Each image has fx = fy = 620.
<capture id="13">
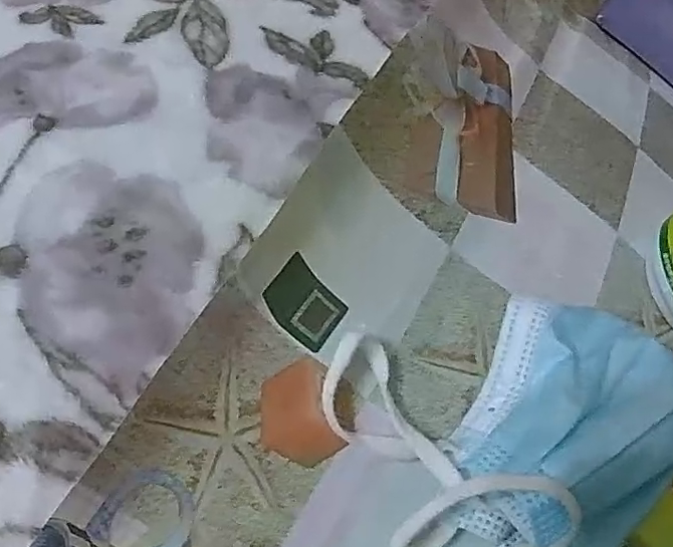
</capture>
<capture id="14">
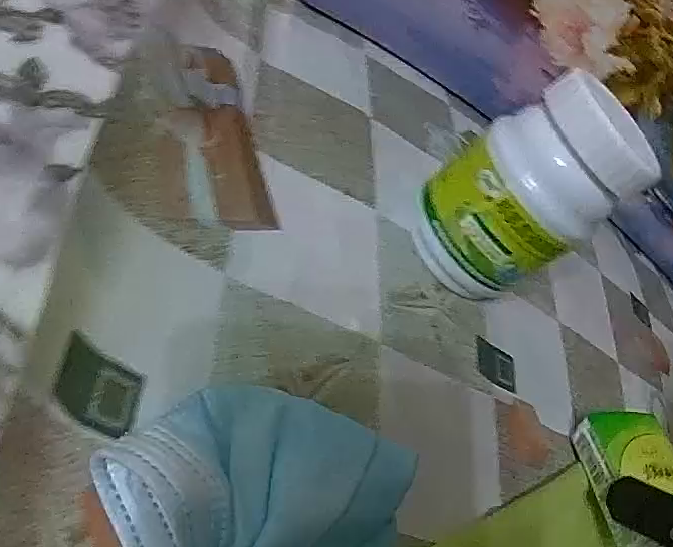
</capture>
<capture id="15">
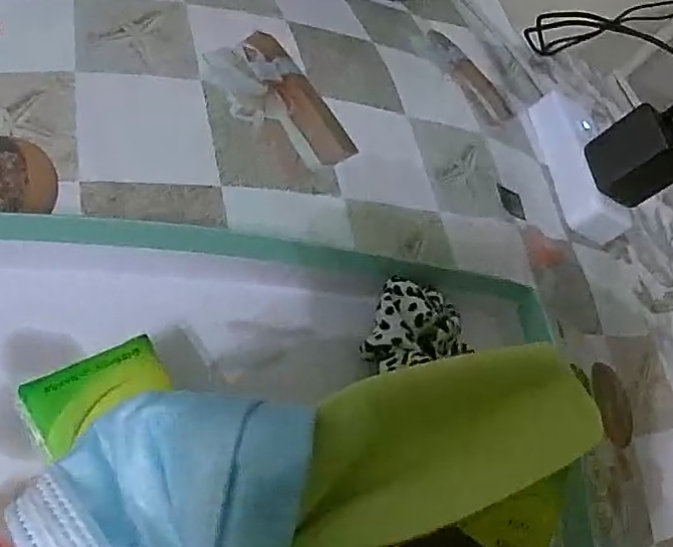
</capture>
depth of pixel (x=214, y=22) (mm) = 330
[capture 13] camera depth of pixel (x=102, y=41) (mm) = 229
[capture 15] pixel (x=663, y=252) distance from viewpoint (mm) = 497
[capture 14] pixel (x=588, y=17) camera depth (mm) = 357
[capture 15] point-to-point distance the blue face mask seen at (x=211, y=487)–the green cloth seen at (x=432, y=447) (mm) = 47
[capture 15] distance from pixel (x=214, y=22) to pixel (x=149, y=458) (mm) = 293
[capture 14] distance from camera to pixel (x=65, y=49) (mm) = 216
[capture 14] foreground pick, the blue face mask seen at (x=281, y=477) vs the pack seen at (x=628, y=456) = blue face mask
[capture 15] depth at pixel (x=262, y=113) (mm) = 307
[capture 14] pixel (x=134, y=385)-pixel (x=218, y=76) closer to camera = pixel (x=134, y=385)
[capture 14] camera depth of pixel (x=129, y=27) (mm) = 244
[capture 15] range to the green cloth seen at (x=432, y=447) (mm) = 118
